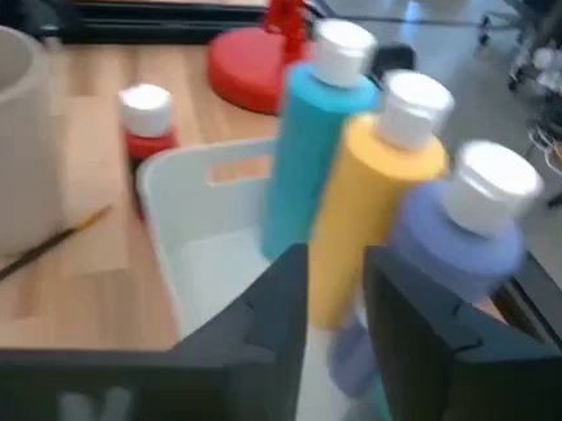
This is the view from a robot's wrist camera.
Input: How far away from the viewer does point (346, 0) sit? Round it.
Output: approx. 10 feet
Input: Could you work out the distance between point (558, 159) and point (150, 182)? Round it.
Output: approx. 7 feet
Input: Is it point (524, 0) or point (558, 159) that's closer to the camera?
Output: point (558, 159)
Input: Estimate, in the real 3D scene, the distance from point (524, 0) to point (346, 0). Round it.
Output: approx. 4 feet
